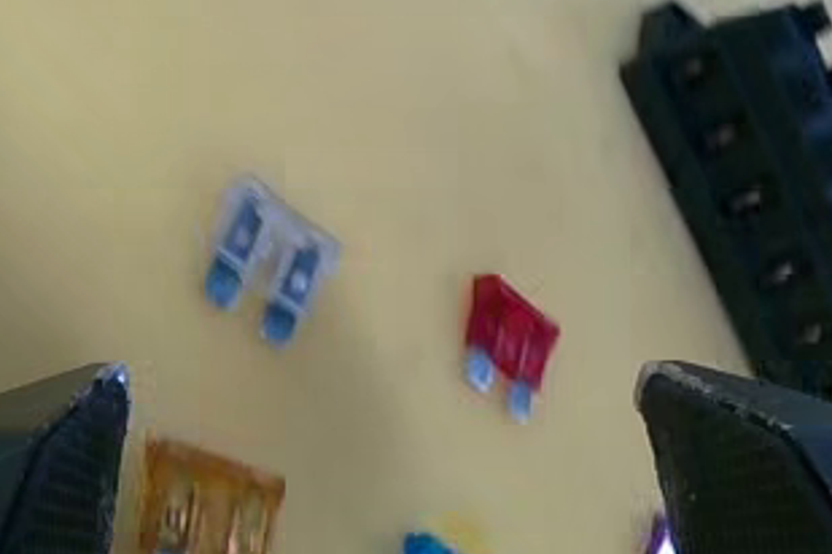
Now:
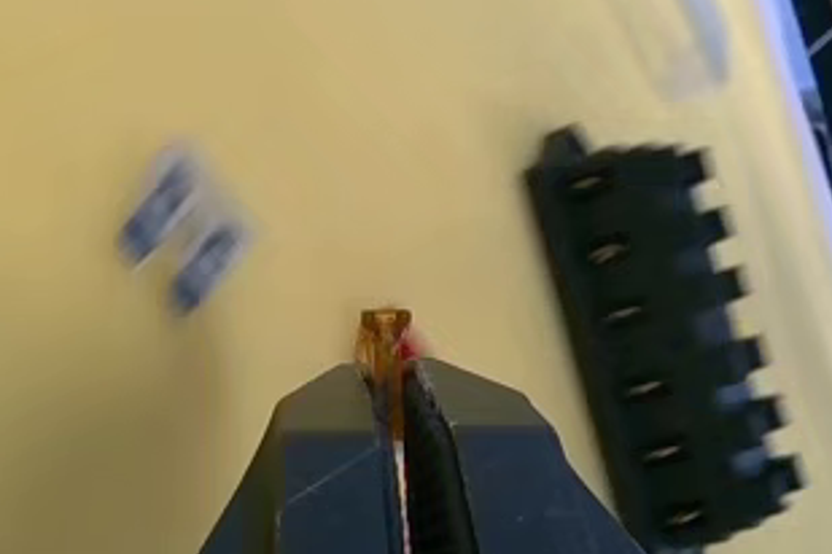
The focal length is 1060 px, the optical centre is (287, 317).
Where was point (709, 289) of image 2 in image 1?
out of view
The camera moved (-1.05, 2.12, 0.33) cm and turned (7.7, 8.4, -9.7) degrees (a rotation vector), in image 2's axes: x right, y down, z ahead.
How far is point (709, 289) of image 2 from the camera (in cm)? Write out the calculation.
Match in image 1: out of view, so can't triangulate
Depth ~ 25.5 cm
